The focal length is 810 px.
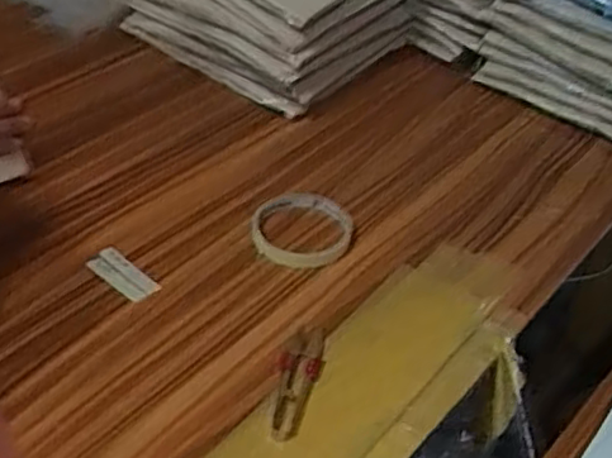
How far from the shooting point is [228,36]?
841 millimetres

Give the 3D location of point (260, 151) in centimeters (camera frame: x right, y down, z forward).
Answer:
(-4.5, -7.6, 79.1)

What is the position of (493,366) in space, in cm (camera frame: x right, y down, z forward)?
(14.3, 10.5, 61.7)

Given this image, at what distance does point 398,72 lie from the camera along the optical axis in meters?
0.935

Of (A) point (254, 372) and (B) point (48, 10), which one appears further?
(B) point (48, 10)

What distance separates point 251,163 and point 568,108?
34.7 cm

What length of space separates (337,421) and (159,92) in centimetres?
47.1

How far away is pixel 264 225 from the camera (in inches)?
27.41

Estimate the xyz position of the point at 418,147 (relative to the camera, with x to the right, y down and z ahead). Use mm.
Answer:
(114, -83, 819)

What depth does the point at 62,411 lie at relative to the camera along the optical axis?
0.550 m

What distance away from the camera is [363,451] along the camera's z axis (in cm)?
53.0

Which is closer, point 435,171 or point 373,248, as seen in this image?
point 373,248

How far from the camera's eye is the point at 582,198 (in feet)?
2.555

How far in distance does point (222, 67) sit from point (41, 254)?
12.26 inches

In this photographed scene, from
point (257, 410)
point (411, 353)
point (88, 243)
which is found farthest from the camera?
point (88, 243)

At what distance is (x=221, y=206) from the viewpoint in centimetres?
71.8

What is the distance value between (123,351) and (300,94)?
349 millimetres

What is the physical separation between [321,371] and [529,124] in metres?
0.425

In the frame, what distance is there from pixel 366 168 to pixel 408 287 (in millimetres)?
152

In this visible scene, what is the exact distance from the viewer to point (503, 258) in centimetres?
70.5

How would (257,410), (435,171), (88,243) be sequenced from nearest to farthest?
1. (257,410)
2. (88,243)
3. (435,171)

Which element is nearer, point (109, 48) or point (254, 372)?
point (254, 372)

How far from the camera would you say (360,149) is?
808 millimetres
